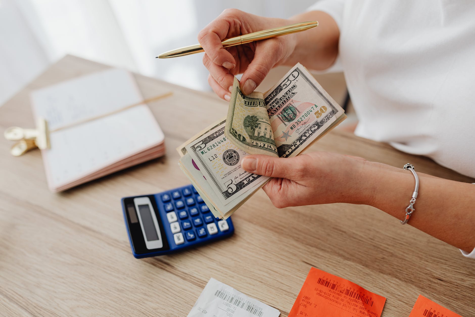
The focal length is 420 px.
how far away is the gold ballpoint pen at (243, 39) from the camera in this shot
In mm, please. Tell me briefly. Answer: The distance between the lens and the gold ballpoint pen at (243, 39) is 382mm.
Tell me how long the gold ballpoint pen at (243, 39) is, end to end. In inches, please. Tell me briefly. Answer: In real life, the gold ballpoint pen at (243, 39) is about 6.0in long.
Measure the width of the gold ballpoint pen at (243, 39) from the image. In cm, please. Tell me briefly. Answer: The gold ballpoint pen at (243, 39) has a width of 0.7cm.
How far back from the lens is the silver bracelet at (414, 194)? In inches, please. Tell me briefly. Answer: The distance between the lens and the silver bracelet at (414, 194) is 13.6in.
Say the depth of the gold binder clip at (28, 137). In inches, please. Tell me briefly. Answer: The range from the camera to the gold binder clip at (28, 137) is 17.9in.
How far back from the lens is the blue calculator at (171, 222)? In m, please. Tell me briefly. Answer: From the viewpoint of this photo, the blue calculator at (171, 222) is 0.386m away.
